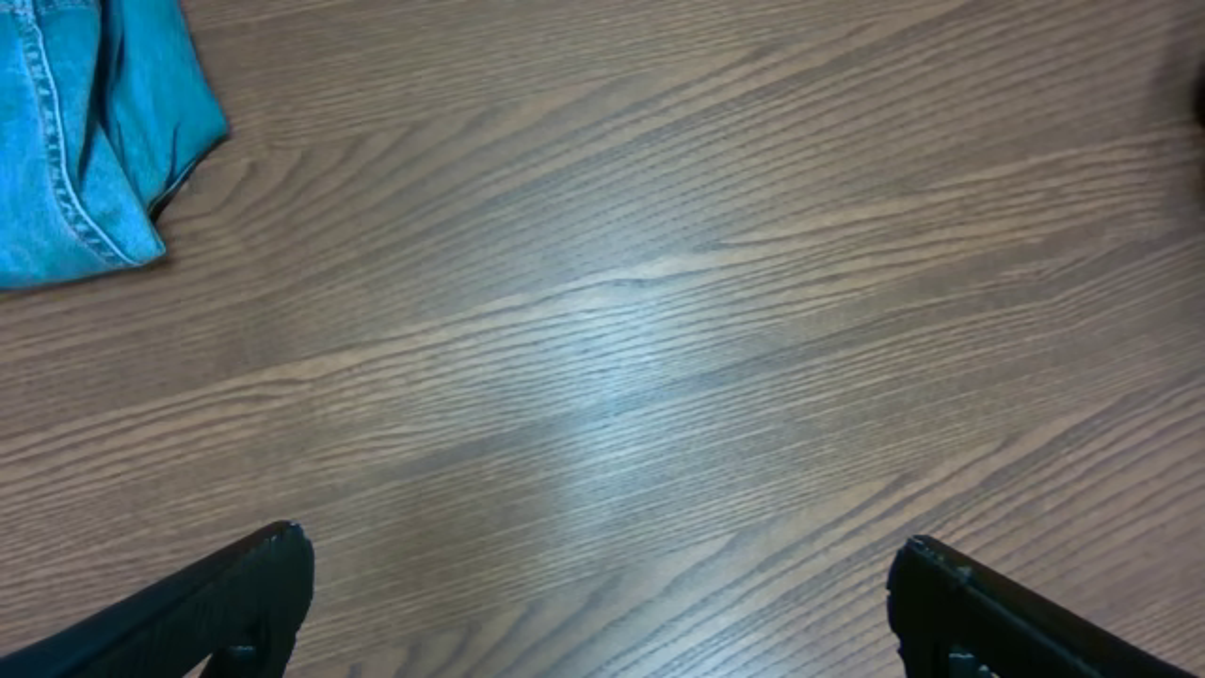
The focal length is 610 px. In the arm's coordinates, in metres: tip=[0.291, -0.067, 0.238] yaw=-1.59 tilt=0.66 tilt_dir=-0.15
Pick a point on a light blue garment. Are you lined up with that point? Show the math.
Light blue garment: at (110, 113)
Going straight down, the gripper lands at: (556, 487)
Gap right in the image ≈ -0.247 m
Gap up in the image ≈ 0.195 m
Image right, in the arm's axes = (cos(yaw), sin(yaw)) = (cos(-1.59), sin(-1.59)) = (-0.019, -1.000)
Image up, in the arm's axes = (-sin(yaw), cos(yaw)) = (1.000, -0.019)
Move = gap right × image right + gap up × image up = -0.247 × (-0.019, -1.000) + 0.195 × (1.000, -0.019) = (0.200, 0.243) m
New position = tip + move = (0.291, -0.067) + (0.200, 0.243) = (0.491, 0.176) m
Distance to move = √(0.200² + 0.243²) = 0.315 m
Lined up (within 0.02 m)? 0.315 ≥ 0.02, so no
